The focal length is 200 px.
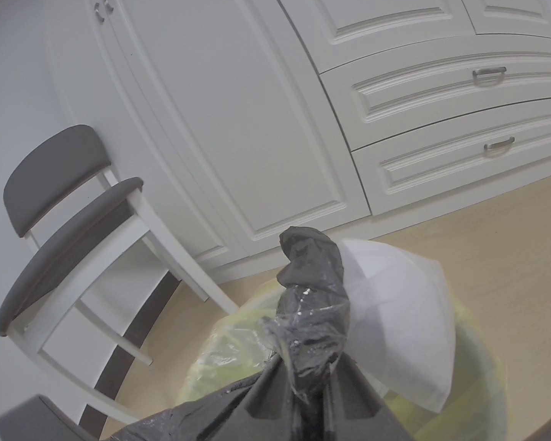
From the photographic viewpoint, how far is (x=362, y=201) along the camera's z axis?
483 mm

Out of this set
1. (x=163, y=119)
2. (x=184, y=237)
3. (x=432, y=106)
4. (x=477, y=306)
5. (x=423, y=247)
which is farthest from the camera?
(x=184, y=237)

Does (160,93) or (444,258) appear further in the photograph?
(160,93)

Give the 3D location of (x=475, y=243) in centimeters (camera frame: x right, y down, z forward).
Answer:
(45.7, 4.3, 31.7)

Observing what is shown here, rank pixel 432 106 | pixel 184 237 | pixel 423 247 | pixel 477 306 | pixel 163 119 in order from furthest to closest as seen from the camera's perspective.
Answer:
pixel 184 237 → pixel 163 119 → pixel 423 247 → pixel 432 106 → pixel 477 306

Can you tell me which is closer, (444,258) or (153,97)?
(444,258)

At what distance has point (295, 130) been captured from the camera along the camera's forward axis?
1.423ft

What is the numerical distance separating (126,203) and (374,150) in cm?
50.6

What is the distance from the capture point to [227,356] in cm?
16.6

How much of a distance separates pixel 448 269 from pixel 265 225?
48.4 cm

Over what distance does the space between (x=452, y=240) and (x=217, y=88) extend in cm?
66.7

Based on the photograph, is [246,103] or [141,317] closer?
[246,103]

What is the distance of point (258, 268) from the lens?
683mm

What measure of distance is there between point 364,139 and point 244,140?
10.97 inches

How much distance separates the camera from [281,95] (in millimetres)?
401

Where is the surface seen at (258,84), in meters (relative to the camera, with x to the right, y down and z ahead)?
(-0.046, -0.298, 0.399)

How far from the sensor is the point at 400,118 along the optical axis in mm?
360

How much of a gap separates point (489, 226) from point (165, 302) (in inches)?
50.38

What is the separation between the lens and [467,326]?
72mm

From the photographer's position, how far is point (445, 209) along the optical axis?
43.6cm

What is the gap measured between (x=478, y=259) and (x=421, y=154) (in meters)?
0.276

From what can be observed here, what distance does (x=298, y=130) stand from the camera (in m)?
0.433

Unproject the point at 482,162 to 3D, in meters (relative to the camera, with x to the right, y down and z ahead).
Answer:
(0.521, -0.167, 0.336)
